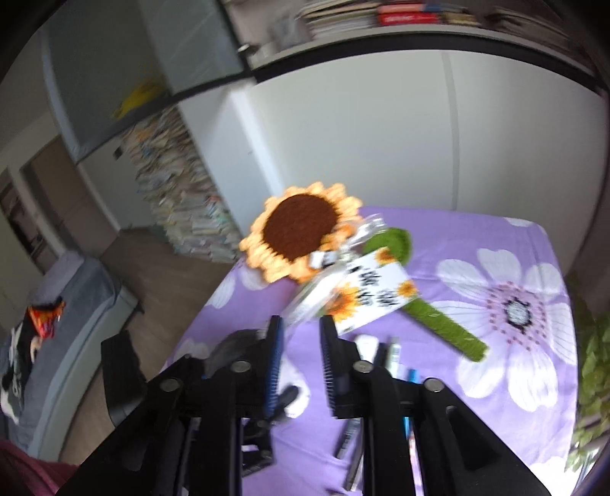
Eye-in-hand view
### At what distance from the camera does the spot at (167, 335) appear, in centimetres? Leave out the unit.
106.5

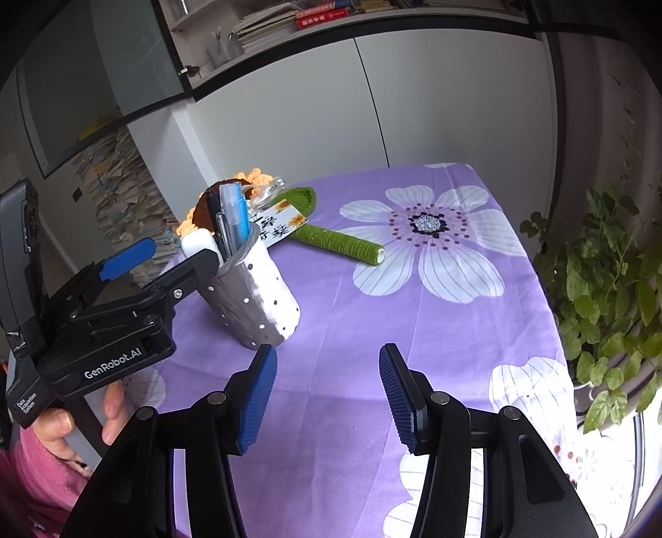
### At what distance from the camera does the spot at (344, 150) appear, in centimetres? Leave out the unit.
62.4

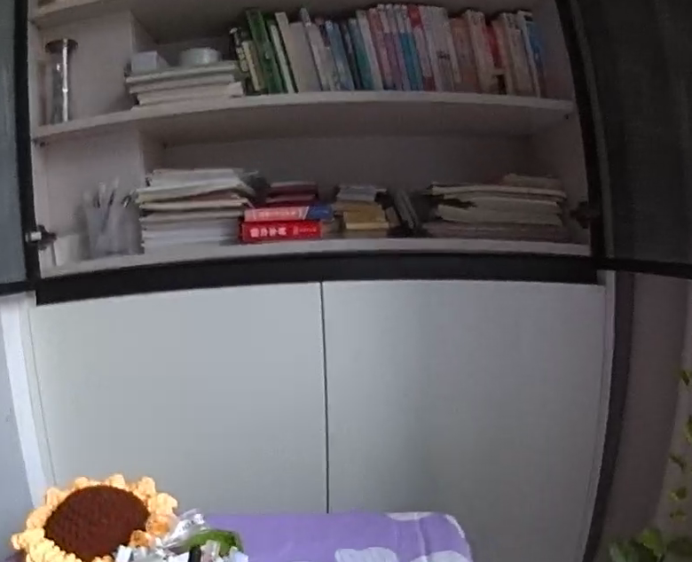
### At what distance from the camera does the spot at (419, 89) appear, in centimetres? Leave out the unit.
104.2

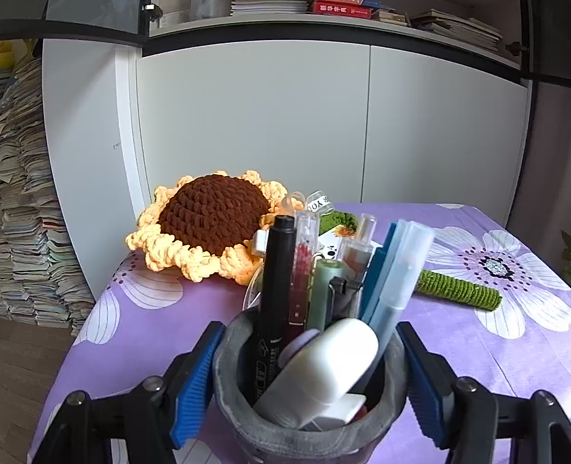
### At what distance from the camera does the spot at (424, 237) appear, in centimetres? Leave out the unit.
7.8

